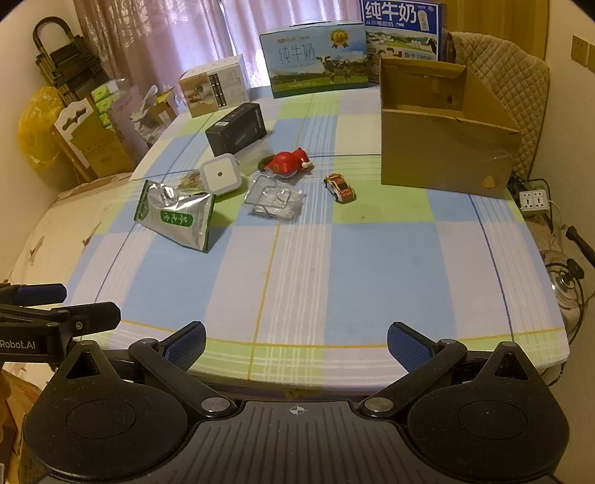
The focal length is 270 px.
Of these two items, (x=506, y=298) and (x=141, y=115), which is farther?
(x=141, y=115)

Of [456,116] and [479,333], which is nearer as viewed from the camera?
[479,333]

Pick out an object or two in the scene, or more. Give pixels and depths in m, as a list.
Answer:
- open cardboard box (442,127): 0.309 m
- red figurine (288,162): 0.435 m
- padded chair (498,71): 0.543 m
- power strip (533,199): 0.653 m
- toy car (340,188): 0.399 m
- beige product box (214,86): 0.647 m

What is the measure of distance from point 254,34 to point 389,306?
5.504ft

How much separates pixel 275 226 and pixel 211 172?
15.5 cm

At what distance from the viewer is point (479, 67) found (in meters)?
0.56

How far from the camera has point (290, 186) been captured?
0.45 m

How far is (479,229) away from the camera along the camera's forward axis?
0.34 metres

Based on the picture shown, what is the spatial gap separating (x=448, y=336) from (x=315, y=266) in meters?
0.18

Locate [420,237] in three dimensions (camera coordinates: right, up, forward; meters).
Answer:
(0.164, 0.027, 0.344)

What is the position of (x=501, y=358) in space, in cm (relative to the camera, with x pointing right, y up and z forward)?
(6.4, -3.1, 6.6)

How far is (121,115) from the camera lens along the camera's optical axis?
1.04 m

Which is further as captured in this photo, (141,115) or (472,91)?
(141,115)

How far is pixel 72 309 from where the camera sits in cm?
12.5

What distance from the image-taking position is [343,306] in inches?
12.00

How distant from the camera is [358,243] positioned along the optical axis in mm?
355

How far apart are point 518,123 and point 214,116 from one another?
1007 mm

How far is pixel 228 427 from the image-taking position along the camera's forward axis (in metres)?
0.05
